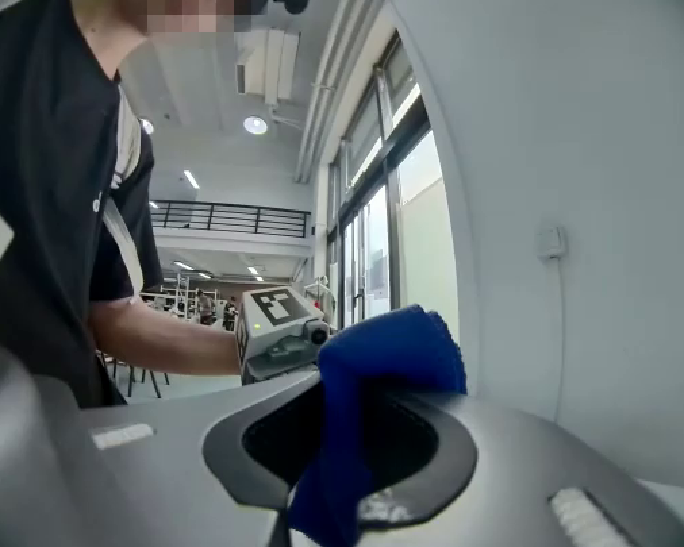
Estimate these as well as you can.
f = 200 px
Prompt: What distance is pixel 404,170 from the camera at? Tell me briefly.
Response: Approximately 1.730 metres.

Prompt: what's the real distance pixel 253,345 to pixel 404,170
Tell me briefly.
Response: Looks like 1.965 metres.

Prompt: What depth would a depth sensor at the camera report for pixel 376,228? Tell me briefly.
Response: Depth: 2.169 metres.

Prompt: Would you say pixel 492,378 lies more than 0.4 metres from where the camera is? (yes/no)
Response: yes

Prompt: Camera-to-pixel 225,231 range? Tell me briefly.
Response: It's 4.873 metres away.

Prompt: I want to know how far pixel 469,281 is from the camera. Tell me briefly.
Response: It's roughly 0.671 metres from the lens.

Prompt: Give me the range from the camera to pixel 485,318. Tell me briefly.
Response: I'd estimate 0.606 metres.

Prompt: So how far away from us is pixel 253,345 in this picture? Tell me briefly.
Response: The depth is 0.182 metres.

